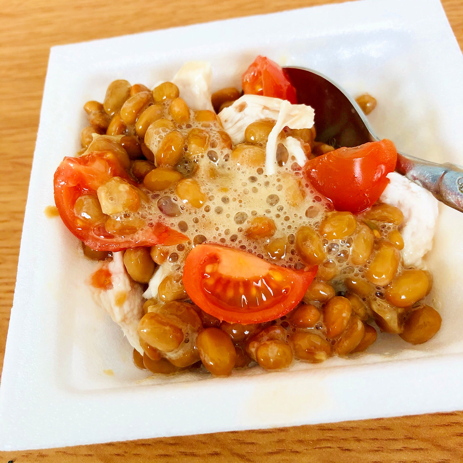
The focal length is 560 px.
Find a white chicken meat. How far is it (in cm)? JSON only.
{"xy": [121, 299], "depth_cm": 11.4}
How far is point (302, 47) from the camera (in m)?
0.14
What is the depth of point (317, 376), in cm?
9.7
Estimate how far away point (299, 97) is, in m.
0.14
